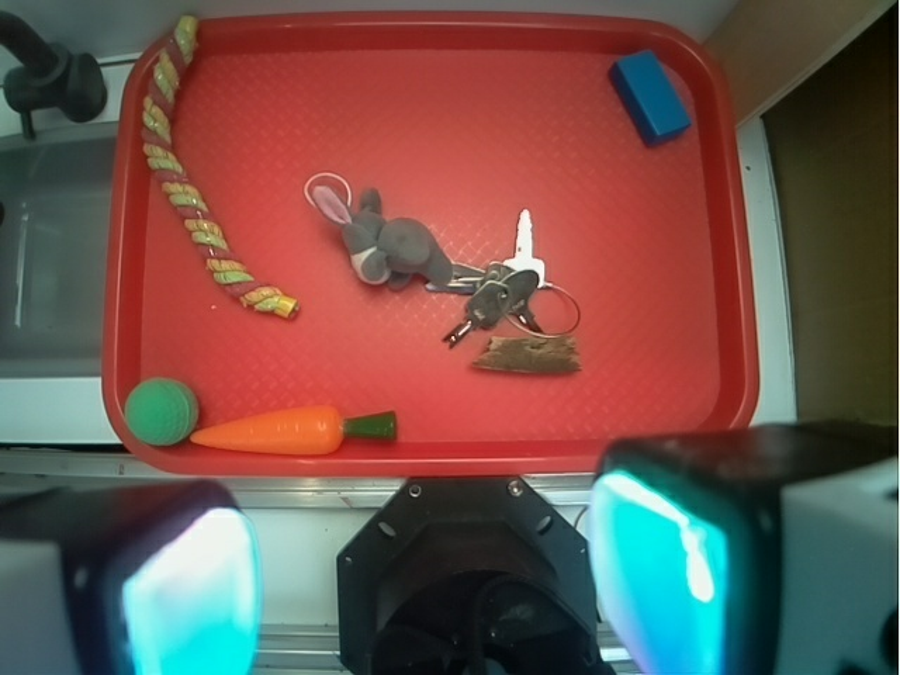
### Ignore everything else; how wide is the ball? Reply in plain English.
The true width of the ball is 4.1 centimetres.

### Need depth of the carrot from the camera. Reply in plain English.
From the lens, the carrot is about 26.5 centimetres away.

### Depth to the ball, please. Reply in plain English.
From where the picture was taken, the ball is about 25.3 centimetres away.

